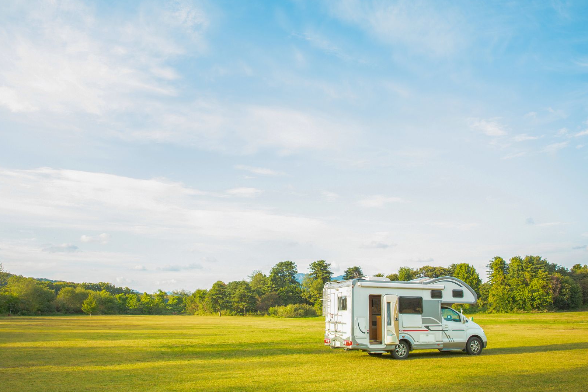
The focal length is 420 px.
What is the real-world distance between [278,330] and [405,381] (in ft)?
83.7

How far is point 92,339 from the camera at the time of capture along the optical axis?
24.2 meters

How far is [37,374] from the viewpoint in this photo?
1226 centimetres

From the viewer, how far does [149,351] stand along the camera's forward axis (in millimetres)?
19075

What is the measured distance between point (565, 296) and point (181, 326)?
6550 cm

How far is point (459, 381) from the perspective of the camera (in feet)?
36.6

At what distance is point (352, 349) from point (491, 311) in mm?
69364

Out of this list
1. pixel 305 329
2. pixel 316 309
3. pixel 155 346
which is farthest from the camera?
pixel 316 309

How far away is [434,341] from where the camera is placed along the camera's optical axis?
16.4 metres

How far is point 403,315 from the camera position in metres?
16.0

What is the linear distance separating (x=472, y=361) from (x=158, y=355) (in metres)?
12.4

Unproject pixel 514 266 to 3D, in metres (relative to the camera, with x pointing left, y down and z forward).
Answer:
(-40.33, 13.08, 76.51)

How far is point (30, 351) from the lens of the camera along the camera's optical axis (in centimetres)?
1781

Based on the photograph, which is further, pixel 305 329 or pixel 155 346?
pixel 305 329

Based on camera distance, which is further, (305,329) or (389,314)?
(305,329)

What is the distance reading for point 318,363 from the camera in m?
14.8

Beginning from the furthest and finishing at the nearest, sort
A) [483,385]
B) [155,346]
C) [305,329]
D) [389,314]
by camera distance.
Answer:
1. [305,329]
2. [155,346]
3. [389,314]
4. [483,385]

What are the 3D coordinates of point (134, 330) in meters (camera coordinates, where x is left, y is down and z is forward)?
(12.93, 10.93, 33.23)

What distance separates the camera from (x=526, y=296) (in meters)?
70.8

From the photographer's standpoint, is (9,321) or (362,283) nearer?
(362,283)

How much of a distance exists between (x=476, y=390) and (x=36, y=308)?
3055 inches

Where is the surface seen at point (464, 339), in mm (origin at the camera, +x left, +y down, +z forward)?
(-6889, 5820, 16850)

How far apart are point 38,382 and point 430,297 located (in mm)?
13479
